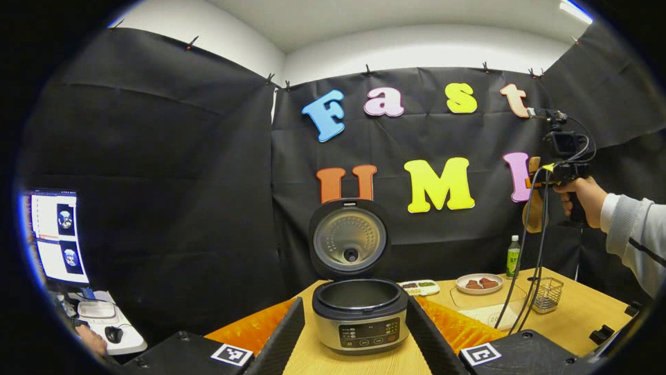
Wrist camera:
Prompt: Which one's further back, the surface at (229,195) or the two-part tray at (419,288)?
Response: surface at (229,195)

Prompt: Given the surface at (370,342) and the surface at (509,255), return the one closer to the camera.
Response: surface at (370,342)

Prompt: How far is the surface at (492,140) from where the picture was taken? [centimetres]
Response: 93.4

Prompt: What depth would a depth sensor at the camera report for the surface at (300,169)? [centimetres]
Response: 122.6

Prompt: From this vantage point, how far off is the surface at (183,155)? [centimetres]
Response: 79.6

